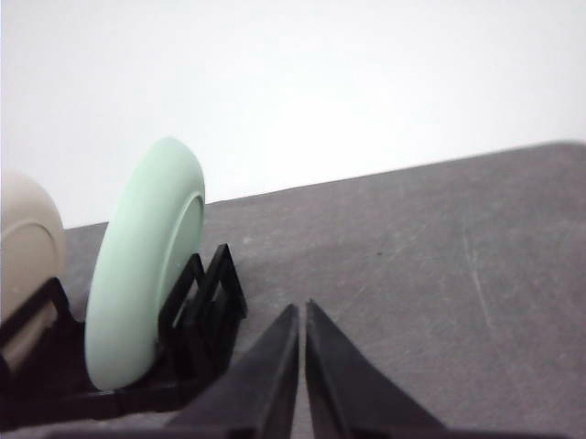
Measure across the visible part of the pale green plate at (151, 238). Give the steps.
Actual span ≈ 17.7 cm
Opposite edges: (95, 386), (187, 148)
Apparent span = √((187 − 95)² + (386 − 148)²) = 255 px
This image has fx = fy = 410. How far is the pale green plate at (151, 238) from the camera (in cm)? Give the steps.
Depth = focal length × actual span ÷ apparent span = 410 × 17.7 ÷ 255 = 28.5 cm
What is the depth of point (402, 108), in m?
0.679
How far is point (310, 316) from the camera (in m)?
0.117
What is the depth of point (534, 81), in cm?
65.3
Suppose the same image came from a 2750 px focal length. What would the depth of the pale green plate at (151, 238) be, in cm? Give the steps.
Depth = focal length × actual span ÷ apparent span = 2750 × 17.7 ÷ 255 = 190.9 cm
